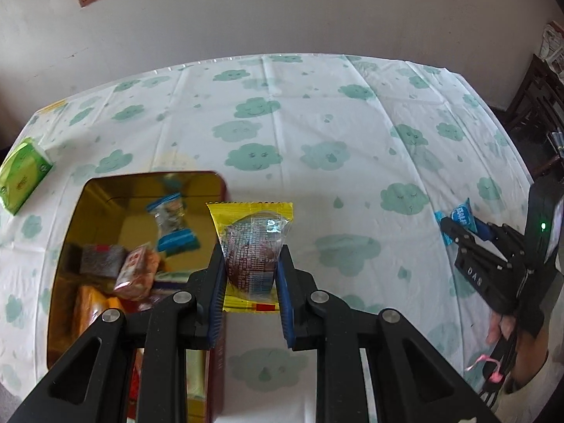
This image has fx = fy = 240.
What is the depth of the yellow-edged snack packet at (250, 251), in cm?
11.4
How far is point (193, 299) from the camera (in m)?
0.073
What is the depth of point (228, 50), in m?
1.000
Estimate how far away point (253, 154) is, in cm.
29.3
